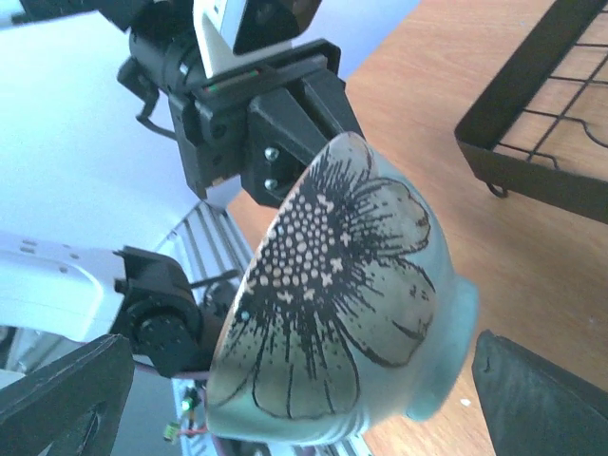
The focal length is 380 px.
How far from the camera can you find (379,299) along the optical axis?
0.097 m

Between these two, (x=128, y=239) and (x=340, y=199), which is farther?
(x=128, y=239)

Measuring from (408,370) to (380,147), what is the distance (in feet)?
1.185

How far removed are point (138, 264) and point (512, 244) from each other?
29.6cm

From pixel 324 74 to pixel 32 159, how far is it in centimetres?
49.3

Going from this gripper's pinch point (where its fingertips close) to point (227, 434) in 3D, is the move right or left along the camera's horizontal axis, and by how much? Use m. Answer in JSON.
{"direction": "left", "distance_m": 0.021}

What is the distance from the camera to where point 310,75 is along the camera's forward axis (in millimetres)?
185

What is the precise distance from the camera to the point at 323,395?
94 mm

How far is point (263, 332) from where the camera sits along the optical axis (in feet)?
0.296

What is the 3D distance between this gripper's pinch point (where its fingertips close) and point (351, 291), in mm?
21

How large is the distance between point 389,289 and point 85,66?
0.531m

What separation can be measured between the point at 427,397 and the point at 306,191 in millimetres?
72

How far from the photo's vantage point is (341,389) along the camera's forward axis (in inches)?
3.74

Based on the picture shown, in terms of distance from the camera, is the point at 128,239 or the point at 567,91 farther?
the point at 128,239

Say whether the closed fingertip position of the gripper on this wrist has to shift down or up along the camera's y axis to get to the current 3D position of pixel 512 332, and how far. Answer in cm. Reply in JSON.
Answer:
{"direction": "down", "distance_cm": 3.8}

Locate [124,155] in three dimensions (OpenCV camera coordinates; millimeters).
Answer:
(-264, -105, 557)

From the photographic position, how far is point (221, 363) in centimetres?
9.1

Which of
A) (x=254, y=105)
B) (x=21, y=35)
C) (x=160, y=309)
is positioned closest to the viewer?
(x=254, y=105)

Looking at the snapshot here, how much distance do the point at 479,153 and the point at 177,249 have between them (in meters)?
0.487

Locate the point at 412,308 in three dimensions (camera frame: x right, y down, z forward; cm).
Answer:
(3.0, 2.2, 10.1)

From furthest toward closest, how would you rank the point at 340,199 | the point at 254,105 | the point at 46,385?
1. the point at 254,105
2. the point at 340,199
3. the point at 46,385

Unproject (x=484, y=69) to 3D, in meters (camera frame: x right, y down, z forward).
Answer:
(0.195, -0.166, 0.395)

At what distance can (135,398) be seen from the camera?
457mm

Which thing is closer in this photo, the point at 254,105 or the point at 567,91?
the point at 254,105

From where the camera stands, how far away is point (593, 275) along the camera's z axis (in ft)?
0.776

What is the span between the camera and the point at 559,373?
0.069m

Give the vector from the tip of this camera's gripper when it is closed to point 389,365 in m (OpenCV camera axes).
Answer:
(0.023, 0.003, 0.003)
